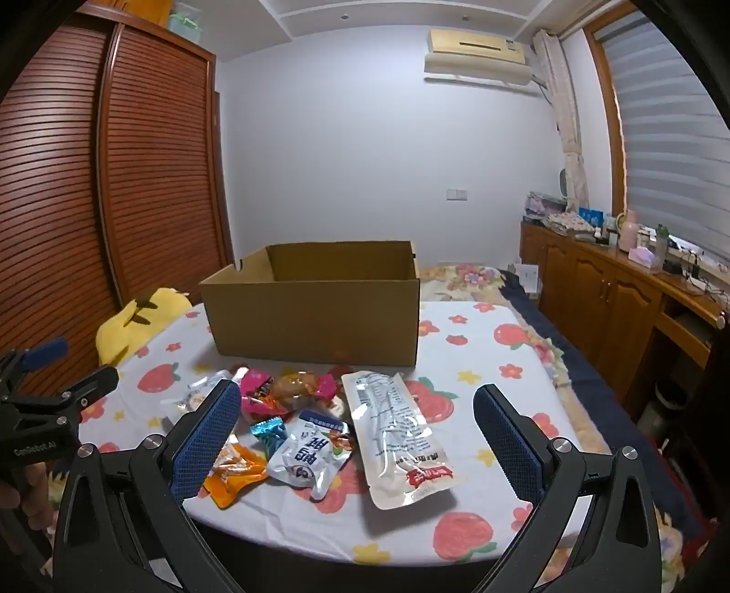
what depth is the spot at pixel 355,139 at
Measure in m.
1.94

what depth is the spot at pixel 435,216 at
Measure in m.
2.12

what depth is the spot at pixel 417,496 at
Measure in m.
0.17

